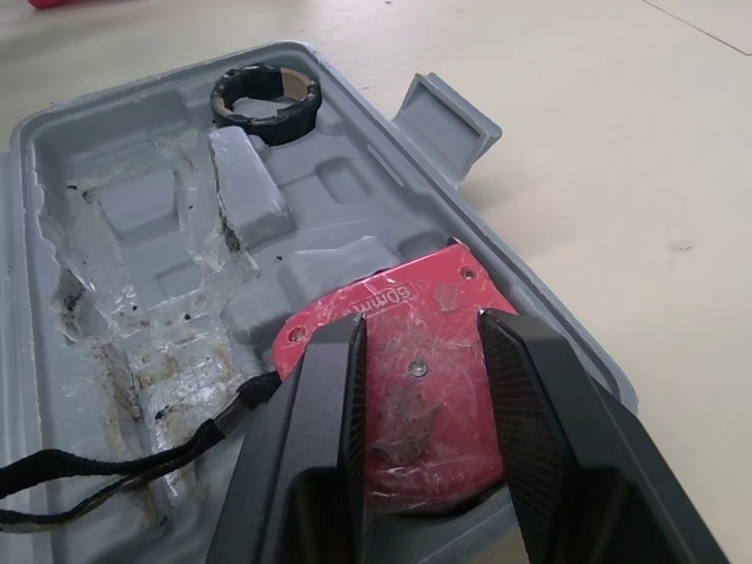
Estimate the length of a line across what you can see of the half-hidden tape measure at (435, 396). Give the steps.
Real size ≈ 5.5 cm
Edges: (353, 283), (496, 479)
Apparent size = √((496 − 353)² + (479 − 283)²) = 243 px
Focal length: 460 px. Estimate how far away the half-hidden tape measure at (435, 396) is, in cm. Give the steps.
Distance = focal length × real size ÷ apparent size = 460 × 5.5 ÷ 243 = 10.4 cm
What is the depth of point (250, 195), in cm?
14.5
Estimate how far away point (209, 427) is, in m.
0.100
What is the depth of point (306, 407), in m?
0.067
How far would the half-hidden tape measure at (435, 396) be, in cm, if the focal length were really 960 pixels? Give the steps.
Distance = focal length × real size ÷ apparent size = 960 × 5.5 ÷ 243 = 21.7 cm
